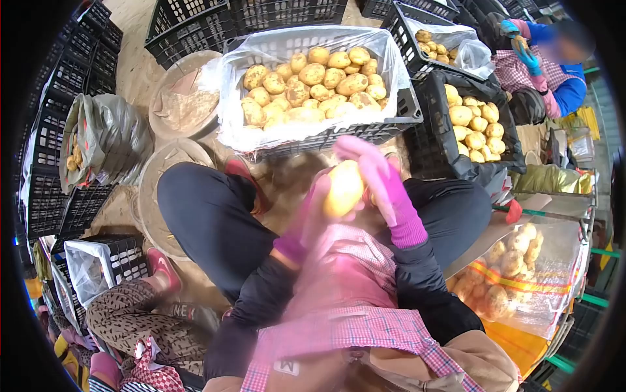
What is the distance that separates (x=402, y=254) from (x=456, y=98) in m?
0.553

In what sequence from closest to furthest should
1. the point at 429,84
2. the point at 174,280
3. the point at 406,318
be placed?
the point at 406,318 < the point at 429,84 < the point at 174,280

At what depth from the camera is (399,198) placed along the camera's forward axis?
27.3 cm

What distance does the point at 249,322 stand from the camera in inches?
10.65

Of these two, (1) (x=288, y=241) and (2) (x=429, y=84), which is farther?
(2) (x=429, y=84)

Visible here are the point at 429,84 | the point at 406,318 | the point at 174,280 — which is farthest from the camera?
the point at 174,280

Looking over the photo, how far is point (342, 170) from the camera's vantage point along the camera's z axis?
0.275 meters

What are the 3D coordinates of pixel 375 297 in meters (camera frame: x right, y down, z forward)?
(0.102, 0.187, 0.335)

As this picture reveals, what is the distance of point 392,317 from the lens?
243mm

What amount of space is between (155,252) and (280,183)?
60.8 cm

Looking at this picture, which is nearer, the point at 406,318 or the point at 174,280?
the point at 406,318

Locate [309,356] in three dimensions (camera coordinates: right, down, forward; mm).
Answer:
(-12, 172, 168)

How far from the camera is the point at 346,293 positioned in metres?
0.324

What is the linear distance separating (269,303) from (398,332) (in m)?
0.205

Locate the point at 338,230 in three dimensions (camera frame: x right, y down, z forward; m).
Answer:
(0.037, 0.071, 0.422)

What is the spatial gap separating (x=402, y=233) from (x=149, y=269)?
3.077 feet

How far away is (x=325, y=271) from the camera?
0.364m

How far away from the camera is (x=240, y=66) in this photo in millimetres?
484

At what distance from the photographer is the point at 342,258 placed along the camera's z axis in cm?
38.6

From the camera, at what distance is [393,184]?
0.268m

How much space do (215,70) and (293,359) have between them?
60.6 centimetres

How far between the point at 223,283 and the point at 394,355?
290mm

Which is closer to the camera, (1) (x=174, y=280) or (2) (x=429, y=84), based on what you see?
(2) (x=429, y=84)
